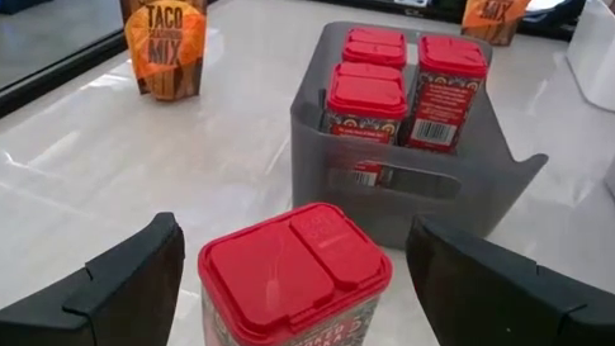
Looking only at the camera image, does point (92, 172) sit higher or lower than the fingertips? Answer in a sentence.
Point (92, 172) is higher in the camera image.
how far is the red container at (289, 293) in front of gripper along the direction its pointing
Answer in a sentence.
The red container at (289, 293) lies ahead of the gripper tips, along the gripper axis, by 0.015 metres.
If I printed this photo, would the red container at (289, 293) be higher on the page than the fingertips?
No.
